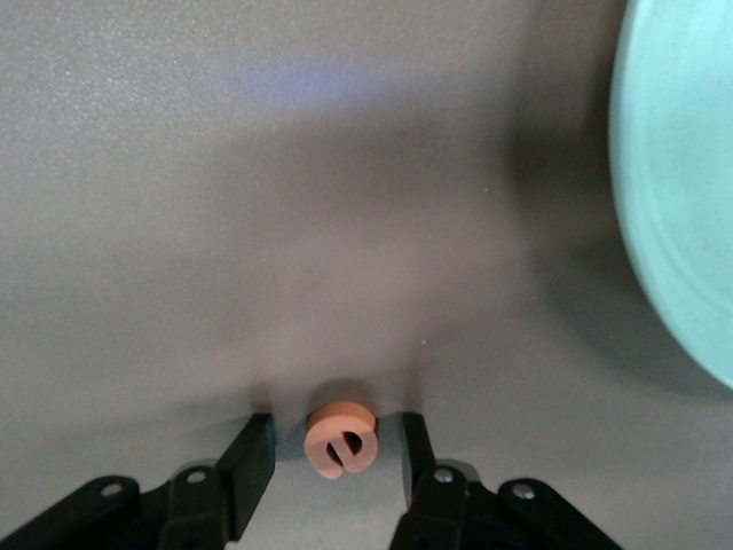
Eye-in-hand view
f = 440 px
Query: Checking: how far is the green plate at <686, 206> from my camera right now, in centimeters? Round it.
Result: 13 cm
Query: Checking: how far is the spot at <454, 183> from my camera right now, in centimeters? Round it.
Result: 13 cm
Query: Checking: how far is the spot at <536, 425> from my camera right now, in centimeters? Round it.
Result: 16 cm
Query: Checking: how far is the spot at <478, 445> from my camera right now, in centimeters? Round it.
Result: 16 cm
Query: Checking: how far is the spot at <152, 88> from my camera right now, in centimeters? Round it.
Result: 12 cm
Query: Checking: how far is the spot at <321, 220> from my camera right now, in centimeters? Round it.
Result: 13 cm
